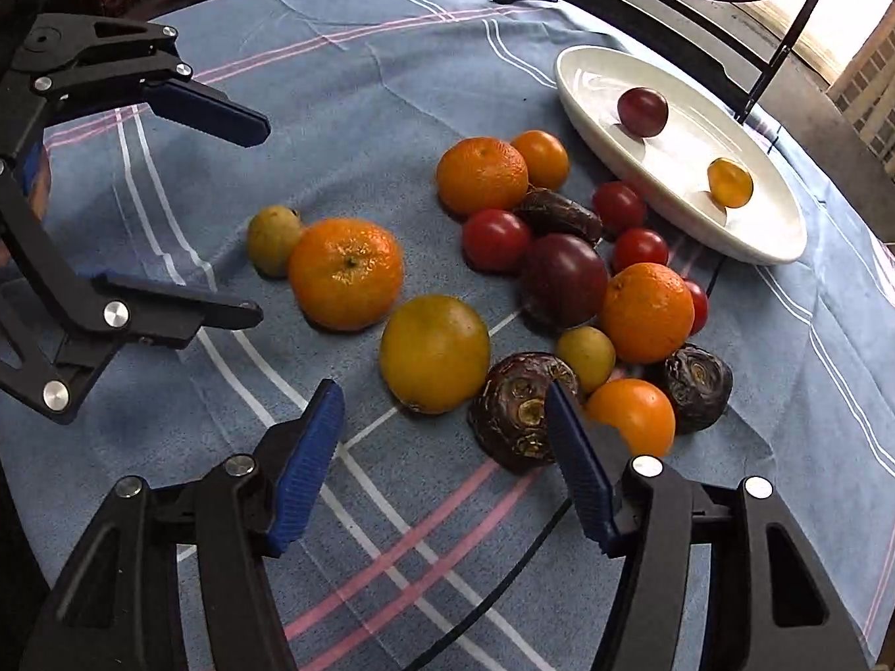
If the wrinkled dark fruit located at (507, 416) is tapped gently on its left side as the camera sees it, so it shifts a bit, are the orange fruit located at (345, 264) and the wrinkled dark fruit located at (507, 416) closer together or further apart afterwards?
Further apart.
On the horizontal interval spanning the centers of the orange fruit located at (345, 264) and the wrinkled dark fruit located at (507, 416), which end, right or left, is the orange fruit located at (345, 264) at?
Left.
If the wrist turned the camera toward the white plate located at (664, 166), would it be turning left or right?
Right.
